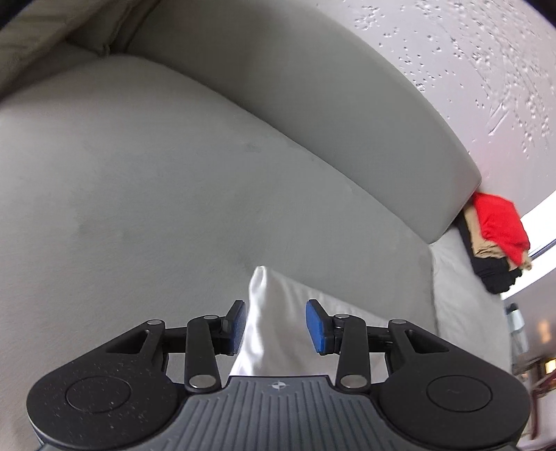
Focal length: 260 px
Hey, which is nearer the camera, the spot at column 286, row 118 or the spot at column 246, row 130? The spot at column 246, row 130 is in front.
distance camera the spot at column 156, row 298 The spot at column 156, row 298 sits about 174 mm away.
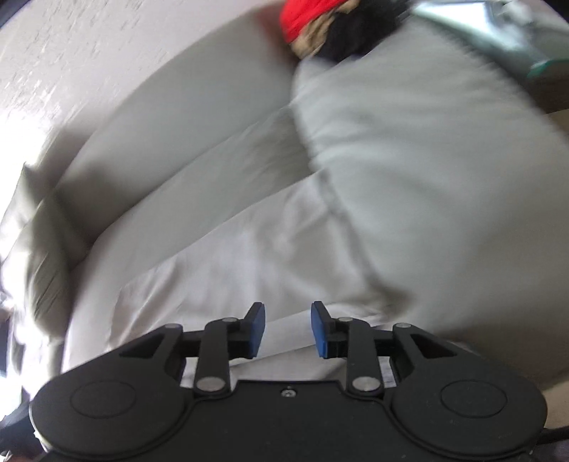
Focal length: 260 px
Hey, which is nearer the camera, the spot at column 349, row 170 or the spot at column 365, row 297? The spot at column 365, row 297 is in front.
distance camera the spot at column 416, row 356 The spot at column 416, row 356 sits about 66 mm away.
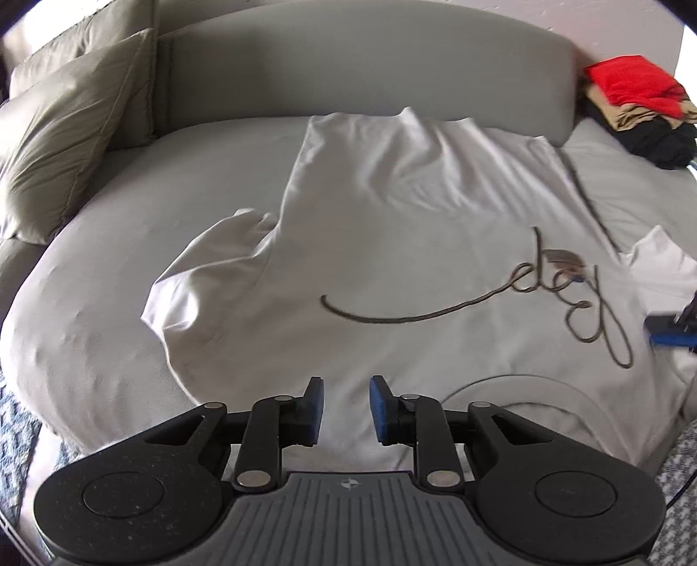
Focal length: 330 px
Hey, which is nearer the camera, the spot at column 82, row 204 or the spot at column 347, row 91? The spot at column 82, row 204 is in front.
distance camera the spot at column 299, row 118 The spot at column 299, row 118 sits about 521 mm away.
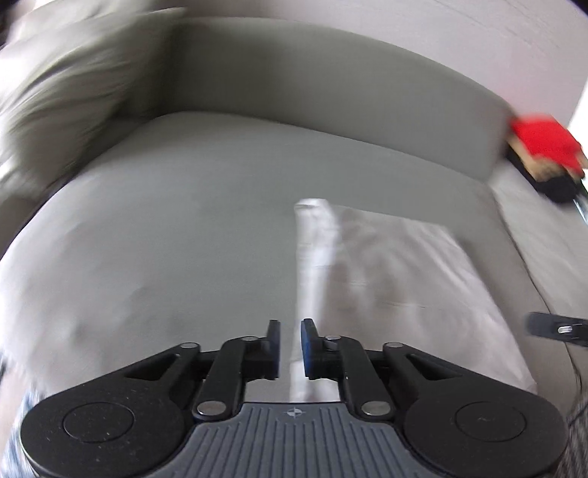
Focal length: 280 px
Hey, which is nearer the camera, the spot at column 177, row 142 or the spot at column 309, row 134? The spot at column 177, row 142 is in front.
distance camera the spot at column 287, row 257 The spot at column 287, row 257 sits about 293 mm away.
